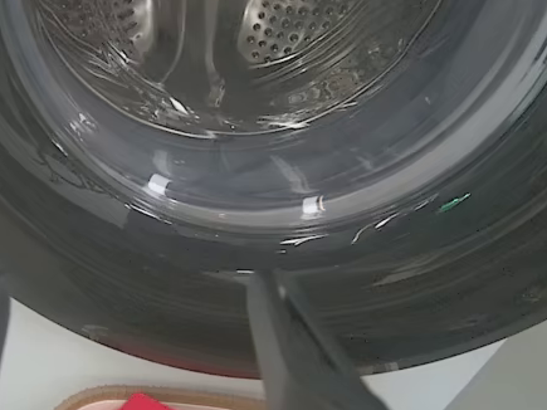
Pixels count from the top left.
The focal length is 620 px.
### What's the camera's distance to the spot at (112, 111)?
The camera sees the spot at (112, 111) at a depth of 0.402 metres.

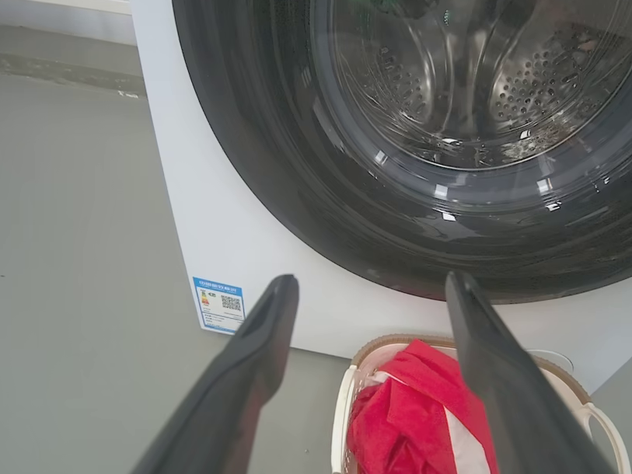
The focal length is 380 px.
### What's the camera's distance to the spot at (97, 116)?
The camera sees the spot at (97, 116) at a depth of 1.093 metres.

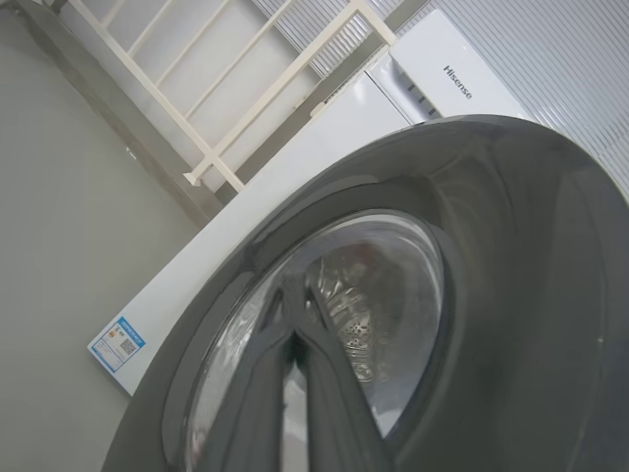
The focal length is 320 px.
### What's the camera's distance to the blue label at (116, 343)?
The camera sees the blue label at (116, 343) at a depth of 0.582 metres.

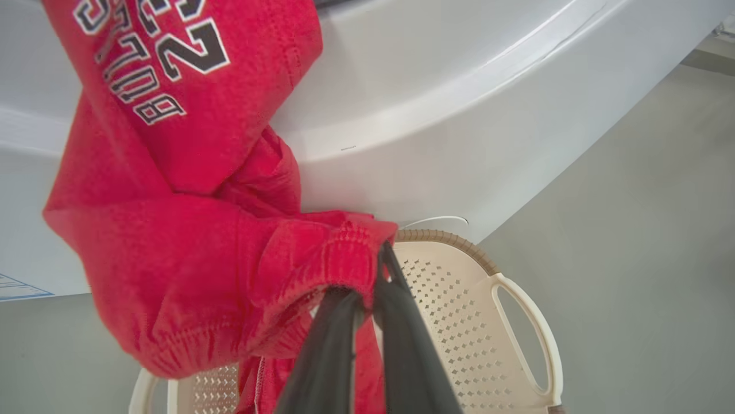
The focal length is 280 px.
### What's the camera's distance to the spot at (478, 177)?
The camera sees the spot at (478, 177) at a depth of 0.247 metres.

